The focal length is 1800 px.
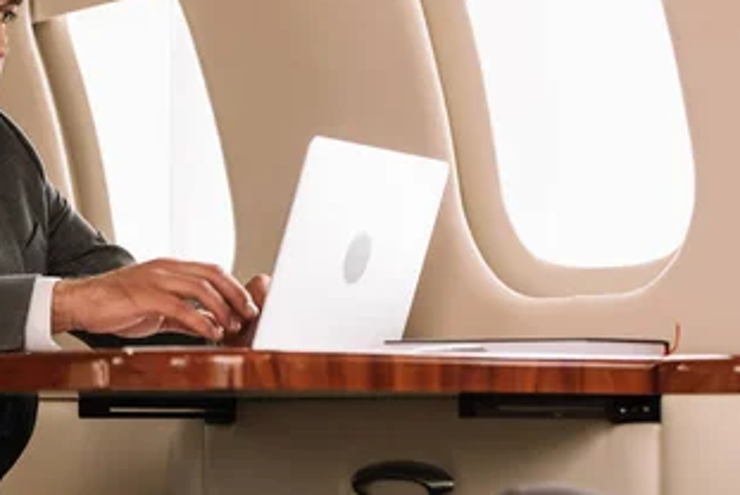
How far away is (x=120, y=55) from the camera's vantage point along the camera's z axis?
5.67 metres

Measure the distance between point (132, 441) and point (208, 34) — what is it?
1.89m

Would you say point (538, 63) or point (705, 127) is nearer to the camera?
point (705, 127)

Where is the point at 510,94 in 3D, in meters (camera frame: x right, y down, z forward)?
(0.34, -0.38, 4.46)

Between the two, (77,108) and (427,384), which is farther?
(77,108)

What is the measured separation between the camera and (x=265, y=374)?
5.95 ft

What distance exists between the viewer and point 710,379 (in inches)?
91.1

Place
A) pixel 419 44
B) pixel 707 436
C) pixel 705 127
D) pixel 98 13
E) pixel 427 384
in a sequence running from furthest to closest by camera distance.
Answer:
pixel 98 13 → pixel 419 44 → pixel 705 127 → pixel 707 436 → pixel 427 384

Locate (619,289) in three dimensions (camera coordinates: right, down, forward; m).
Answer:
(0.54, 0.09, 3.95)

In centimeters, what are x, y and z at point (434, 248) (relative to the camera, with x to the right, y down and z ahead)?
(15, 0, 431)

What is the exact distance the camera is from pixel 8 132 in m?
3.15

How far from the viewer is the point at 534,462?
7.83 feet

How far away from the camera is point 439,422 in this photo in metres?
2.39

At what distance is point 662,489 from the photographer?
2423 mm

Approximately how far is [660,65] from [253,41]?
3.63 feet

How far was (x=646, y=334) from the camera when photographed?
12.5ft

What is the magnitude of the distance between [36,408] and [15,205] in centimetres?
35

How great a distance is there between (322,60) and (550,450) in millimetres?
2309

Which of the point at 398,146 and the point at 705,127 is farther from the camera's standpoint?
the point at 398,146

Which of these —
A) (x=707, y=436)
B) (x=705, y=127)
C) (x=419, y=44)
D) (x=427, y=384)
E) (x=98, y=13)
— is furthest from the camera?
(x=98, y=13)

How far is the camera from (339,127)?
4575 mm

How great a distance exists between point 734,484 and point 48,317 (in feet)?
2.98

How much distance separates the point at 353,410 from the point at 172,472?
377mm
